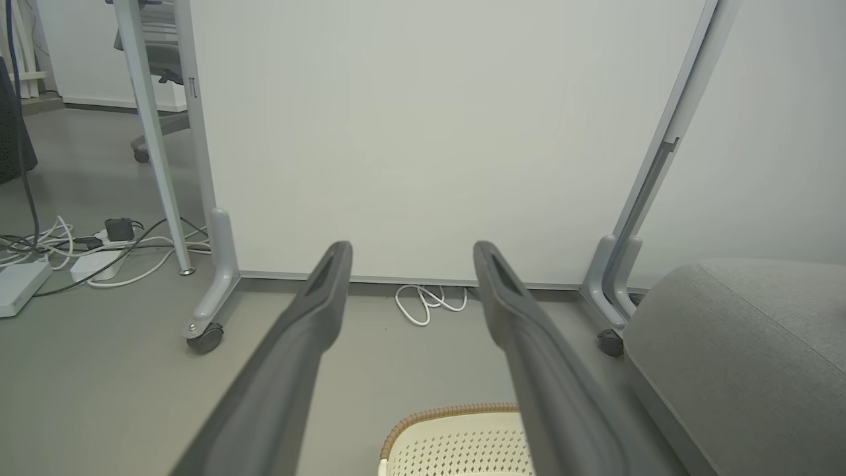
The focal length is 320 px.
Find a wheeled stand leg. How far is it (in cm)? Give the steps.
Pixel: (201, 331)
Opposite edges: (198, 352), (230, 223)
Span in the image = √((230 − 198)² + (352 − 223)²) = 133 px
Physical span ≈ 28.2 cm
Distance from the camera = focal length × physical span / span in the image = 320 × 28.2 / 133 = 67.8 cm
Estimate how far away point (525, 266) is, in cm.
86.8
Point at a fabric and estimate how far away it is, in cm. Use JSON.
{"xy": [735, 331], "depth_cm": 44.9}
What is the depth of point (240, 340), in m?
0.70
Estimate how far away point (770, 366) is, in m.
0.40
